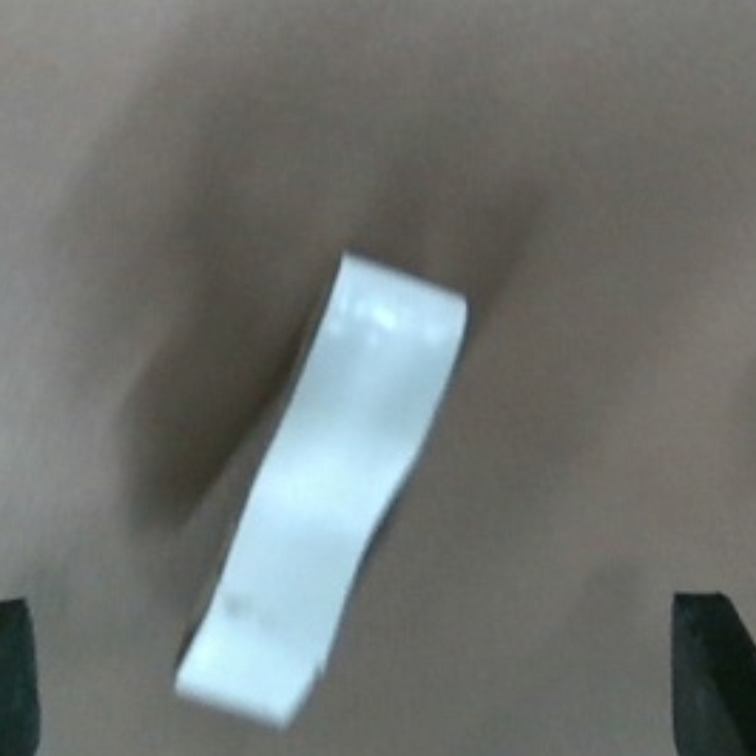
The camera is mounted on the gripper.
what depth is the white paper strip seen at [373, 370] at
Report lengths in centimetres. The depth is 14 centimetres.
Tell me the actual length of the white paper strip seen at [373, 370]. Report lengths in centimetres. 6 centimetres, roughly.
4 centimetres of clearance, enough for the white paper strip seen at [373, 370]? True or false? true
